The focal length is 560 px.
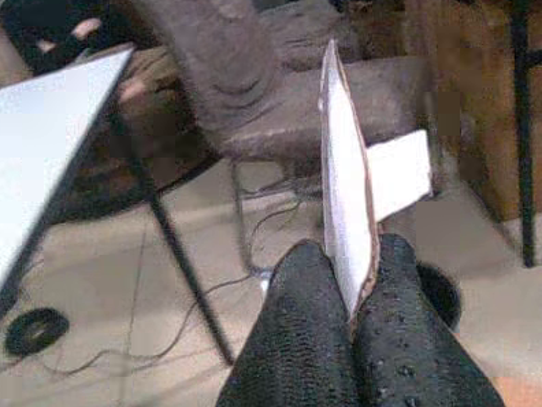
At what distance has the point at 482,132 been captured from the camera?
134.3cm

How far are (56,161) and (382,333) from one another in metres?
0.627

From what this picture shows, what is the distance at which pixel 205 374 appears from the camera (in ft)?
4.084

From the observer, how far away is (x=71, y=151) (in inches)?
25.75

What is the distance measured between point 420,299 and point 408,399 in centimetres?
1.7

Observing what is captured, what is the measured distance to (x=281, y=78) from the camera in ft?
4.815

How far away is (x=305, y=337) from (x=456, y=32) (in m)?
1.429

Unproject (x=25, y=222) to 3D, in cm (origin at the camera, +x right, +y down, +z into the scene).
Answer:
(-22.8, 1.8, 52.4)

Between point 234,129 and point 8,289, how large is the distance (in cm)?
85.3

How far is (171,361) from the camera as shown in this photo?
1.307 m

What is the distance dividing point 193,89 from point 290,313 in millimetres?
1193

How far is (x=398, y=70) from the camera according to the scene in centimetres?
128.8

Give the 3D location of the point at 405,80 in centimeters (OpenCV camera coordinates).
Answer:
(29.9, -27.3, 124.2)

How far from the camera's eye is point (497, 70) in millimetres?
1186

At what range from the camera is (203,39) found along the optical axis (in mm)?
1267

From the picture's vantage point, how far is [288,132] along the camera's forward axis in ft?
3.910

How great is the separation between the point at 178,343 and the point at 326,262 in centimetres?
133.4

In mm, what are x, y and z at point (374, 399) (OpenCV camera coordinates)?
(11, 22, 60)
